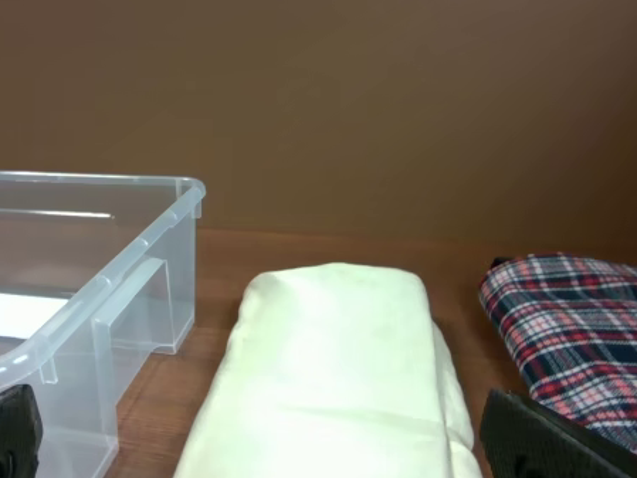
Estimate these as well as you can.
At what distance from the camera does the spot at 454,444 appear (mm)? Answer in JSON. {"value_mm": 313}
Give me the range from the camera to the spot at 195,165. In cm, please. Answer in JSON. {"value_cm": 61.5}
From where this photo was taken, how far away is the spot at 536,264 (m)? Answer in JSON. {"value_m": 0.451}
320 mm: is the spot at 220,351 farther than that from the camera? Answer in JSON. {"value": true}
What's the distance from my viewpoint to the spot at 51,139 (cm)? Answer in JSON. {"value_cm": 61.1}
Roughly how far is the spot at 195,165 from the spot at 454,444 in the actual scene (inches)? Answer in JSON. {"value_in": 18.2}
